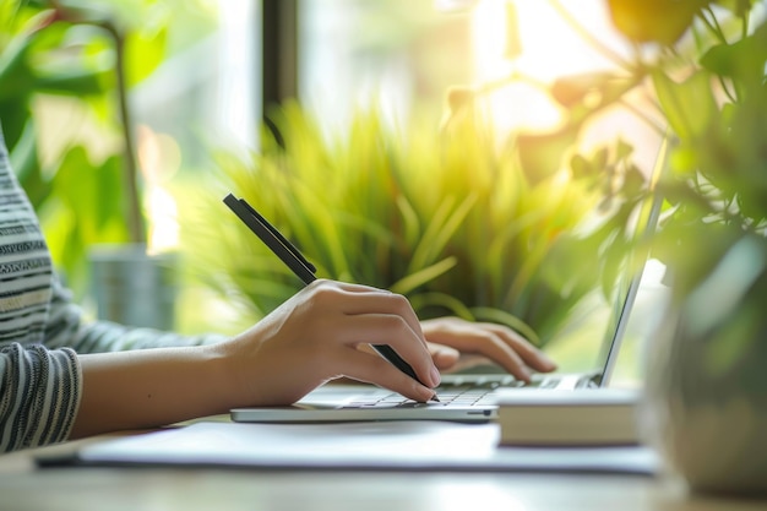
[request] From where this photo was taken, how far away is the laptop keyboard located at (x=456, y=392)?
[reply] The depth is 113 cm.
